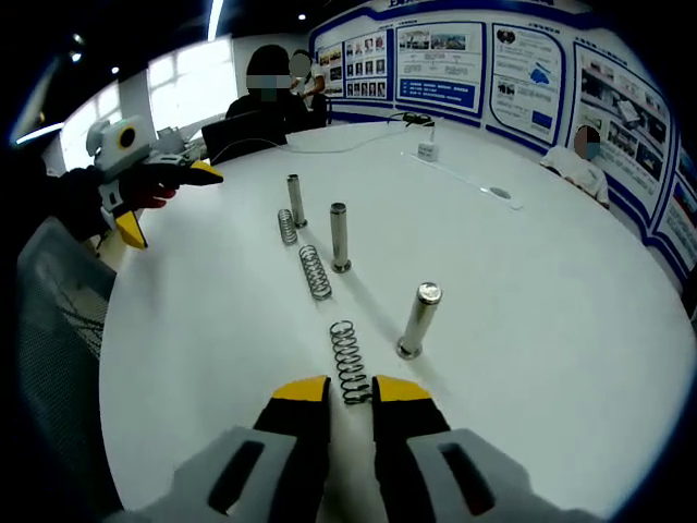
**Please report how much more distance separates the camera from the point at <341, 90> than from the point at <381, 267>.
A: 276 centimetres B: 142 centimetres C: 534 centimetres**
A

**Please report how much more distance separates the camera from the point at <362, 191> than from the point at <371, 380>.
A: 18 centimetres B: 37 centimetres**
A

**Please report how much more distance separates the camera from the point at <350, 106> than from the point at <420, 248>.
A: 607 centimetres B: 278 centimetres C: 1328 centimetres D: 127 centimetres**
B

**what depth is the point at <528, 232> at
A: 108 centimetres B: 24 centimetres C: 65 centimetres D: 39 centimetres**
B

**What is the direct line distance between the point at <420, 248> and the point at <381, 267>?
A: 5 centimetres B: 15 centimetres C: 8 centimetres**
A

